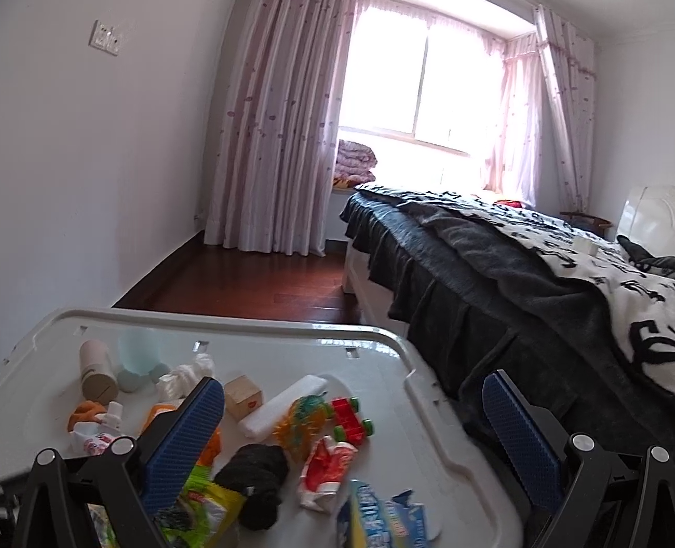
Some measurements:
The camera's distance to pixel (x=438, y=141) is greater than its distance to pixel (x=210, y=369) by 2.2 meters.
Measured from the camera, pixel (x=358, y=156) is 2.2 meters away.
Pixel (x=219, y=481) has a depth from the camera of 0.2 meters.
Seen from the camera, pixel (x=473, y=181) lies at a depth of 2.7 meters.
Pixel (x=473, y=181) and pixel (x=210, y=369) are 2.9 meters apart.
